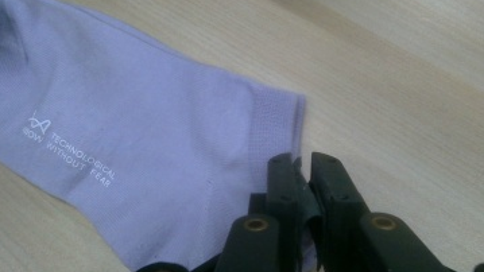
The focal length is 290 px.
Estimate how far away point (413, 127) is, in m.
0.126
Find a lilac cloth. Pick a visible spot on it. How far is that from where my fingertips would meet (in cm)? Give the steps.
Where the fingertips would meet: pixel (297, 174), depth ~ 11.2 cm
Lilac cloth: pixel (143, 133), depth ~ 13.0 cm
Forward = object depth - fingertip depth = 13.0 - 11.2 = 1.8 cm
Right of the fingertips ~ -6.7 cm
Down from the fingertips ~ -1.7 cm
Straight-line distance = sqrt(forward**2 + right**2 + down**2) = sqrt(1.8**2 + (-6.7)**2 + (-1.7)**2) = 7.1 cm
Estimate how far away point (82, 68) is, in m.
0.140
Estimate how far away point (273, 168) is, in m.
0.086
